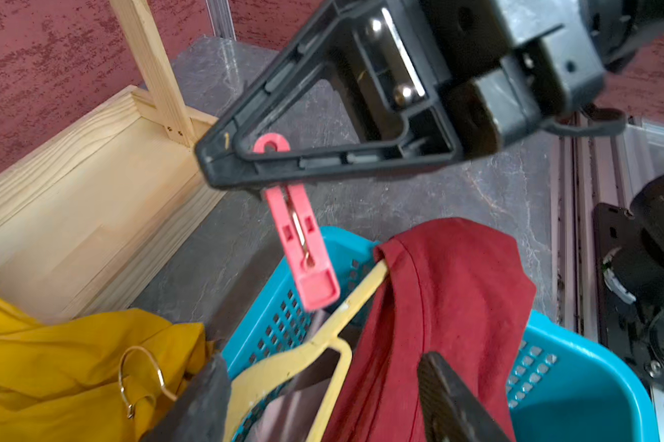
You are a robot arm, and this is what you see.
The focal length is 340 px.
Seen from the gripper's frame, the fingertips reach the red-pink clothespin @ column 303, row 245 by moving 7 mm left, 20 mm up and 27 mm forward.
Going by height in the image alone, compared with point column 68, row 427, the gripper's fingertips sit higher.
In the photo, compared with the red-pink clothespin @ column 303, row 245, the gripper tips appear lower.
